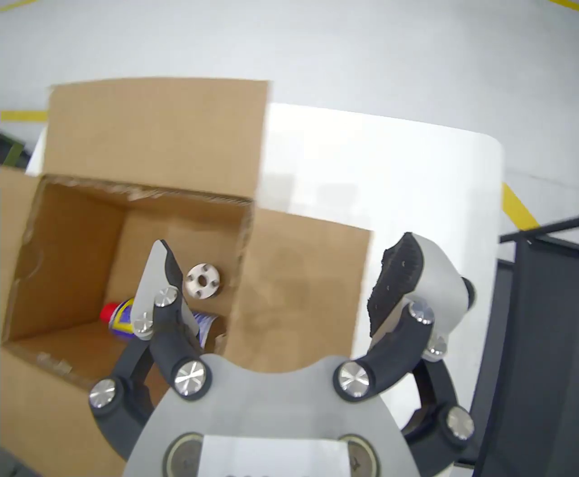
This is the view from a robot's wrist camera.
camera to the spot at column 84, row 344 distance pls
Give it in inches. 11.6in
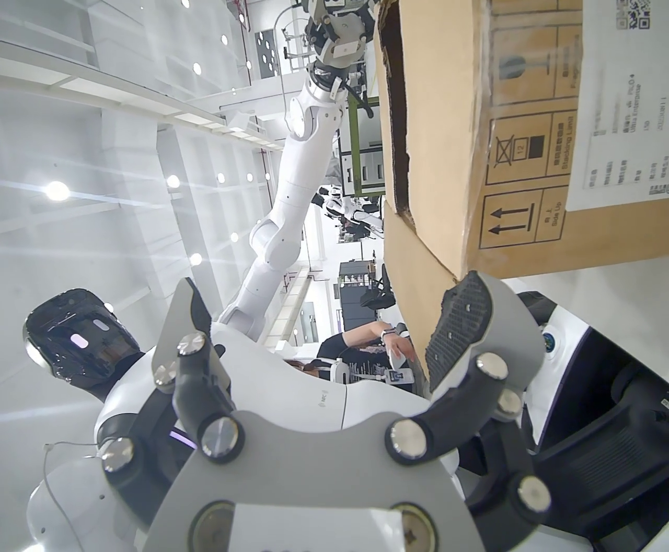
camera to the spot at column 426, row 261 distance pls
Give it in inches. 9.0in
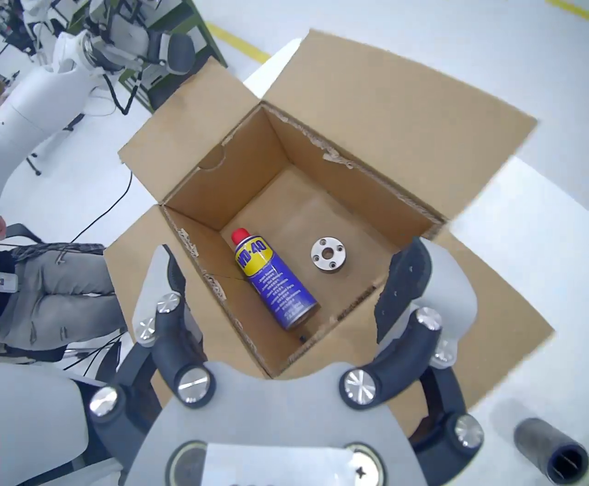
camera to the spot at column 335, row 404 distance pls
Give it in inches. 2.1in
